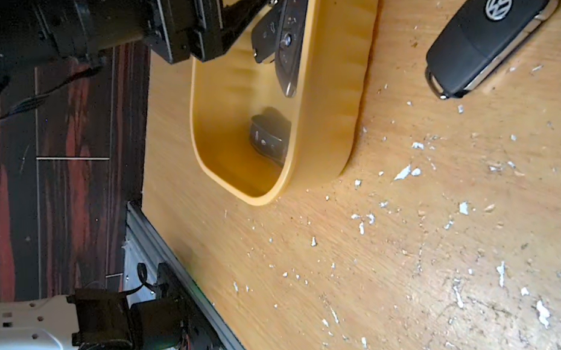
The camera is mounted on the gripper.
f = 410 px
**Question:** Depth reading at the spot at pixel <247, 273>? Answer in cm.
**Answer:** 42.6 centimeters

**Question:** Depth comparison between the storage box at <356, 41> and the spot at pixel <140, 272>: which is farther?
**Answer:** the spot at pixel <140, 272>

**Question:** Seen from the camera, which is farther off, the spot at pixel <471, 12> or the spot at pixel <247, 164>?
**Answer:** the spot at pixel <247, 164>

**Question:** Which is further off, the spot at pixel <237, 256> or the spot at pixel <315, 285>?
**Answer:** the spot at pixel <237, 256>

**Question:** What depth does the camera see the spot at pixel <435, 221> at? Answer in cm.
**Answer:** 23.7 centimeters

**Question:** How distant is the storage box at <356, 41> from the spot at pixel <247, 273>? Answer in cm.
**Answer:** 25.5 centimeters

